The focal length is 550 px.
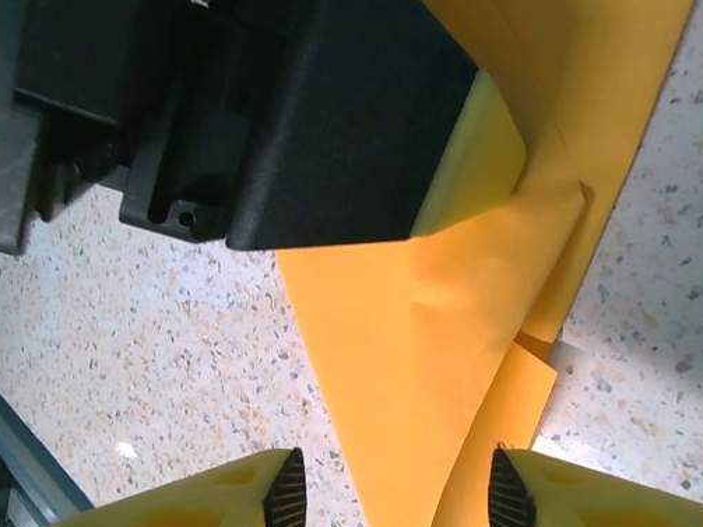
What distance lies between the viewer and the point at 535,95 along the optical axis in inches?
5.24

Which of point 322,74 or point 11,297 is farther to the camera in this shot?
point 11,297

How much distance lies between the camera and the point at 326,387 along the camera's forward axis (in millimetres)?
181

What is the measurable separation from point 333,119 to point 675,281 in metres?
0.084

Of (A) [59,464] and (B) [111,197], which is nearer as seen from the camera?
(B) [111,197]

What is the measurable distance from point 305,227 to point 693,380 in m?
0.092

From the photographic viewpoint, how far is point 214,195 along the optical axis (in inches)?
4.21

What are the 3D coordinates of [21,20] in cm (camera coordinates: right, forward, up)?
(-3.9, 6.8, 2.9)

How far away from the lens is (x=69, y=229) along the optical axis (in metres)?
0.275

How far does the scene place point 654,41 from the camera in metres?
0.116

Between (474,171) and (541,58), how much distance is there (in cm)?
4.2

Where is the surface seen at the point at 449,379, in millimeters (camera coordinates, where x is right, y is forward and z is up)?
(28, 152, -33)

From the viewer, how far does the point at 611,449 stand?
0.128m

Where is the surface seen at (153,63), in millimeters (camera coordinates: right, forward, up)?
(-29, 83, 30)

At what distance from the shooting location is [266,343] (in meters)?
0.197

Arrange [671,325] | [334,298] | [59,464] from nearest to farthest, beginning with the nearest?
[671,325], [334,298], [59,464]

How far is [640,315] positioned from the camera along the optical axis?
0.401 ft

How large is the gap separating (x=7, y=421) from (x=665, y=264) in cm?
36.4

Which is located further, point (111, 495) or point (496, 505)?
point (111, 495)

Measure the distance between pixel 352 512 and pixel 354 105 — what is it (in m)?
0.137

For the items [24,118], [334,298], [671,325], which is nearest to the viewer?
[24,118]

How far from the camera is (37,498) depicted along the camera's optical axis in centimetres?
31.7
